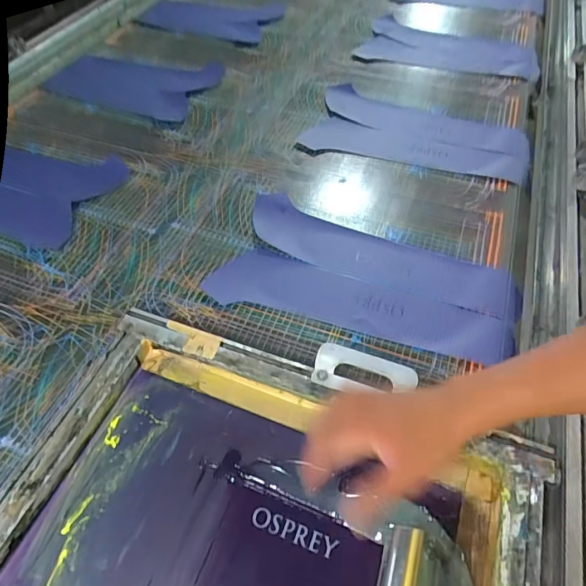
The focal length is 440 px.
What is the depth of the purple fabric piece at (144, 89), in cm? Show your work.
Endpoints: (52, 77), (212, 87)
Actual size ~ 36.4 cm
Size in pixels = sqrt((212 - 52)**2 + (87 - 77)**2) = 160 px
Distance from the camera = focal length * actual size / size in pixels = 440 * 36.4 / 160 = 100.1 cm
